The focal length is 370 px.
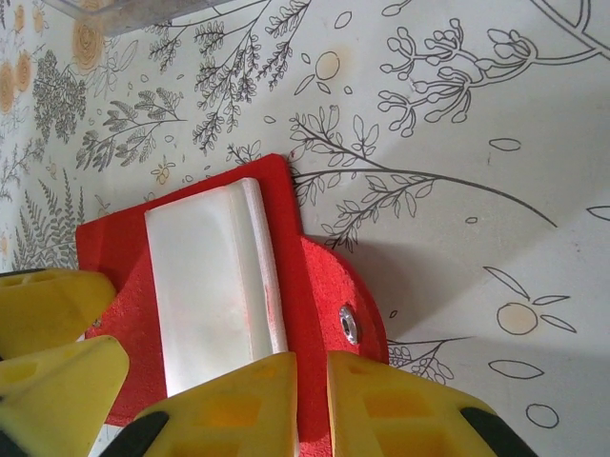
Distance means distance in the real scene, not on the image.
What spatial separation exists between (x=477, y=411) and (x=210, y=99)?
0.14m

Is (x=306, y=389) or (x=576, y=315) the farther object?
(x=306, y=389)

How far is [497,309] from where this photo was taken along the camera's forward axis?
9.0 centimetres

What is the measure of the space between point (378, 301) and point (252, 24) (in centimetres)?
10.8

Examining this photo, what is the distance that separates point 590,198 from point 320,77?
0.08 meters

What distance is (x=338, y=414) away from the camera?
6.3 centimetres

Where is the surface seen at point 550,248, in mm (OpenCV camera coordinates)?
(55, 4, 83)

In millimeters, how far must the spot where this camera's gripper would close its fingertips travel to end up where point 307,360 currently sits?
28

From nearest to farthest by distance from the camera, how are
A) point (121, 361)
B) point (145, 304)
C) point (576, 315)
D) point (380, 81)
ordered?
point (576, 315)
point (380, 81)
point (121, 361)
point (145, 304)

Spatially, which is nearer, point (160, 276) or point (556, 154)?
point (556, 154)

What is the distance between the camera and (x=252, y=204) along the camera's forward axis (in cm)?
12.9

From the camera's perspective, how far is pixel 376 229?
0.357 ft

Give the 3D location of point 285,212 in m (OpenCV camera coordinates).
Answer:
(-0.007, -0.005, 0.125)

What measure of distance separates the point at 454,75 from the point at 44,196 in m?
0.28

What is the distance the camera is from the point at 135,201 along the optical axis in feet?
0.61

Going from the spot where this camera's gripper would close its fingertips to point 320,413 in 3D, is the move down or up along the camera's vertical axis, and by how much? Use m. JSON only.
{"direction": "down", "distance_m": 0.024}

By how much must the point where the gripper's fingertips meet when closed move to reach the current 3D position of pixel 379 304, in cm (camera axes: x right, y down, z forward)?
(2.0, -1.3, 1.6)

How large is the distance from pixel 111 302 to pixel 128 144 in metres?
0.08

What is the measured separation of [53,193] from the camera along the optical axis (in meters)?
0.25

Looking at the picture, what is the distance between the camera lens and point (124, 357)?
131mm

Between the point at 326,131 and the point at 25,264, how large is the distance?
28.9 centimetres

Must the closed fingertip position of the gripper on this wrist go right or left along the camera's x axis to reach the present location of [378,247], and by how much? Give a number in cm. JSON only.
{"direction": "right", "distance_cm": 2.0}

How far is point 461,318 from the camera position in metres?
0.10

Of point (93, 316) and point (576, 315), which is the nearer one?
point (576, 315)

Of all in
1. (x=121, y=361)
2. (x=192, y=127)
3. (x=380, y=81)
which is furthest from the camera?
(x=192, y=127)

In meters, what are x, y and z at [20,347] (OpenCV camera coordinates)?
(-0.135, 0.056, 0.173)

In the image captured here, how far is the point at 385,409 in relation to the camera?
7.2cm
